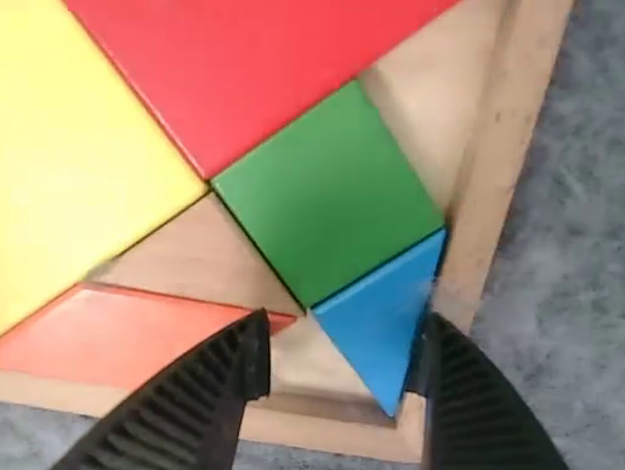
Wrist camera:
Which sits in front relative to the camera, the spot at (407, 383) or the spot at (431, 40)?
The spot at (431, 40).
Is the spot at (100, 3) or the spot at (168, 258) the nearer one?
The spot at (100, 3).
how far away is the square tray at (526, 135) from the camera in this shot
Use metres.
0.115 m.
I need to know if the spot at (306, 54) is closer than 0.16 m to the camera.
Yes.
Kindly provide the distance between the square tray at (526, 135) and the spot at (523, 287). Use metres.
0.035 m.
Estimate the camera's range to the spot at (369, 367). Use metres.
0.134 m.
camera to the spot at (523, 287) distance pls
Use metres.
0.127 m.
